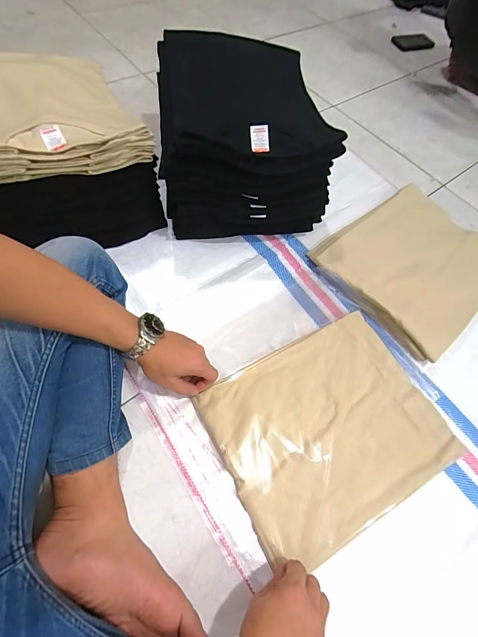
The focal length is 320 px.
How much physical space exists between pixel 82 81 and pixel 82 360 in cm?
53.7

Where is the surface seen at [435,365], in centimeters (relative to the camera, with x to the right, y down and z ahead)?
(34.5, 8.3, 56.2)

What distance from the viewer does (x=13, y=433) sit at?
0.348 meters

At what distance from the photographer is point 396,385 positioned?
534mm

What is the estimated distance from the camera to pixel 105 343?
415 mm

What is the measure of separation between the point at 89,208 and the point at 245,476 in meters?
0.496

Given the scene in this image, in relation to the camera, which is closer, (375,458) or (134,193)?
(375,458)

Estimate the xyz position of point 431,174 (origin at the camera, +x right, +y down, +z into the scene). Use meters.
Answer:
(0.474, -0.355, 0.788)

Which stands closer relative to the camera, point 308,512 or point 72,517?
point 72,517

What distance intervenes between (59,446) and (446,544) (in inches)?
21.05

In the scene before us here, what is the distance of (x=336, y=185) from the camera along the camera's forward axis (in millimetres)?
749

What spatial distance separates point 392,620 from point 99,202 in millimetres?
735

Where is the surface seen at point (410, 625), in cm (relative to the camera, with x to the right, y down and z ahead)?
(21.8, 39.0, 40.6)

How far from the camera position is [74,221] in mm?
552

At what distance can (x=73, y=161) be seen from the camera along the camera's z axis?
1.604 ft

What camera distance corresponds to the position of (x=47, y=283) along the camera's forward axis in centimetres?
34.1

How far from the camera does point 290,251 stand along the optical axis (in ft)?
2.175

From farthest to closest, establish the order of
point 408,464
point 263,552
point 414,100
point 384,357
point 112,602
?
point 414,100
point 384,357
point 408,464
point 263,552
point 112,602

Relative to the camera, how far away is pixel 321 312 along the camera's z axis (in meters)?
0.610

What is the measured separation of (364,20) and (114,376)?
1.358 metres

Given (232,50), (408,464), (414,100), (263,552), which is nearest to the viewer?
(263,552)

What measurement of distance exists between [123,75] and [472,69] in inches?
38.99

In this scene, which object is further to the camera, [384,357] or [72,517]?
[384,357]
